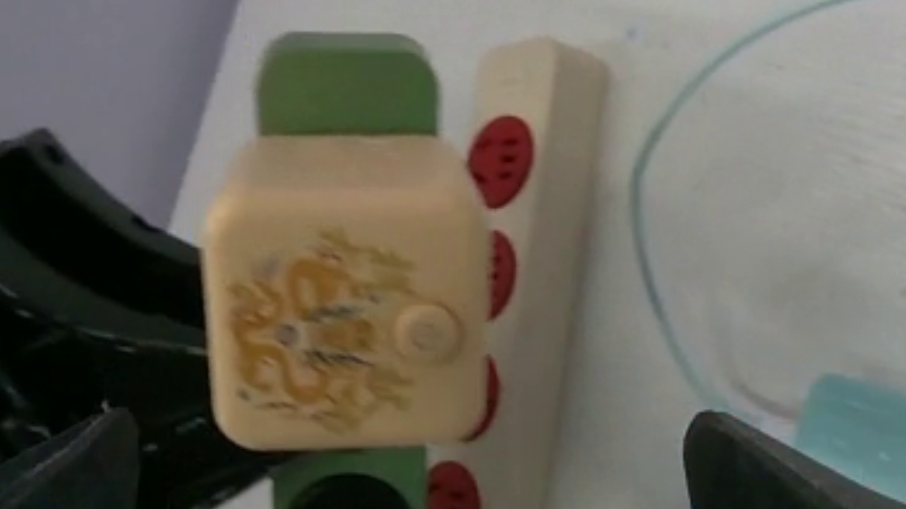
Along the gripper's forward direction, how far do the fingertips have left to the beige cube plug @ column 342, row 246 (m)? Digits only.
0.044
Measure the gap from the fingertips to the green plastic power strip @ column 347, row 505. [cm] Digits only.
12.4
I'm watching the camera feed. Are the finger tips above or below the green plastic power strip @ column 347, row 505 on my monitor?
above
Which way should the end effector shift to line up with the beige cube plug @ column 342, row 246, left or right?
left
